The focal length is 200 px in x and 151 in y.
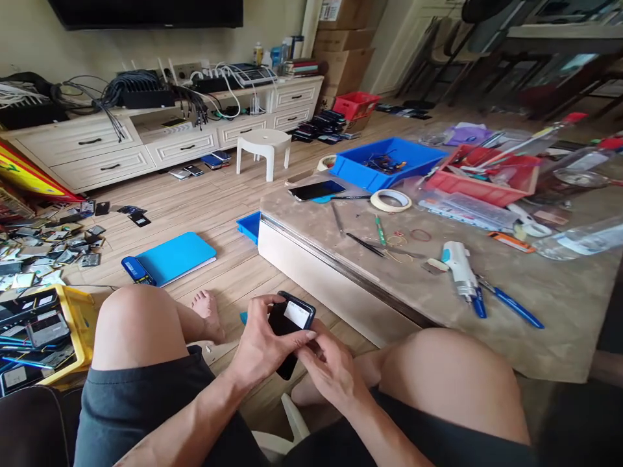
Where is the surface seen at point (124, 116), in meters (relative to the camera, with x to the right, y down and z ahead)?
(-0.894, -0.776, 0.764)

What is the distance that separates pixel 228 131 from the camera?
130.8 centimetres

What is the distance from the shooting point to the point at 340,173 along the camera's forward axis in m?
0.739

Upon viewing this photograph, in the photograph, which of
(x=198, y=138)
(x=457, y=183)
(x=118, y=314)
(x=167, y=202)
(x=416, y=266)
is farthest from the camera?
(x=198, y=138)

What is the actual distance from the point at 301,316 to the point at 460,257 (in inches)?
16.02

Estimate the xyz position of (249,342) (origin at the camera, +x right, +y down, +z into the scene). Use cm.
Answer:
(-8.4, 20.2, 26.9)

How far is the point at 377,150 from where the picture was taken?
2.803 ft

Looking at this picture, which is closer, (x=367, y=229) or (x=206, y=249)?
(x=367, y=229)

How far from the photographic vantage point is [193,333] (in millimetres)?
397

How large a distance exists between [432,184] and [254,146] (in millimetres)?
882

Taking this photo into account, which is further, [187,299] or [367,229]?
[187,299]

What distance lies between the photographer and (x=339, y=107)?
1806 mm

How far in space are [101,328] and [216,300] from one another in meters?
0.515

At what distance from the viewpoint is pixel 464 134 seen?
3.409 ft

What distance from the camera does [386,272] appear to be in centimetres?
50.7

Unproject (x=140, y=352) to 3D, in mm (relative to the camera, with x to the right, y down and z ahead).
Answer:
(-216, 209, 208)

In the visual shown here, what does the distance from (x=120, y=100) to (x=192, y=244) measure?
997 mm

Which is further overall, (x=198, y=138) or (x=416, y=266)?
(x=198, y=138)

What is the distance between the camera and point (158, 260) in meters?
0.718

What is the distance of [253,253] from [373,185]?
572 mm

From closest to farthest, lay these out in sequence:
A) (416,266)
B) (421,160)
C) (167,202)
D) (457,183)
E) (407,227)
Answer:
(416,266)
(407,227)
(457,183)
(421,160)
(167,202)

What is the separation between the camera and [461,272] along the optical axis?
532mm

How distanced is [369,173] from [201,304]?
78.9 centimetres
